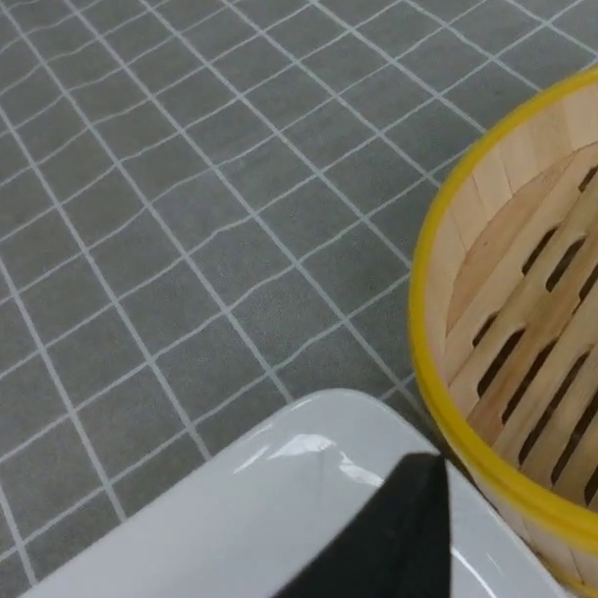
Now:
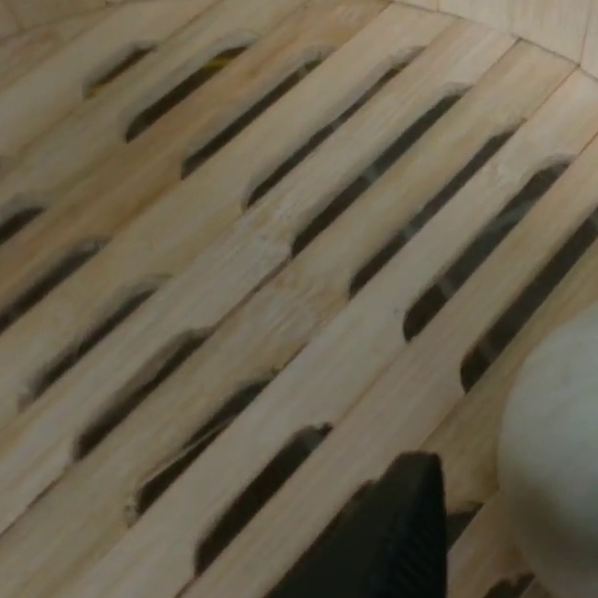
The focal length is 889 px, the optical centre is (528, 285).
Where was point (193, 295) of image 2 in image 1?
out of view
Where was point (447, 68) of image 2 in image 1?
out of view
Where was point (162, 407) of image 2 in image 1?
out of view
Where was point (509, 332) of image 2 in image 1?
out of view
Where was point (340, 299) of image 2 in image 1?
out of view
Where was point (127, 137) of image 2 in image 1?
out of view
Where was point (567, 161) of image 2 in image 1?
out of view
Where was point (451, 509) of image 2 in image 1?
out of view
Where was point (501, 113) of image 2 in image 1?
out of view
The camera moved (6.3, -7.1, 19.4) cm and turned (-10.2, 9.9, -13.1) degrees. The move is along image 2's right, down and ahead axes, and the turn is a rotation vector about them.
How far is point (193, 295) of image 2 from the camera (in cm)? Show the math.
In image 1: out of view, so can't triangulate
Depth by eye ~ 16.2 cm
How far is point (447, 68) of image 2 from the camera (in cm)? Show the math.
In image 1: out of view, so can't triangulate
Depth by eye ~ 19.2 cm
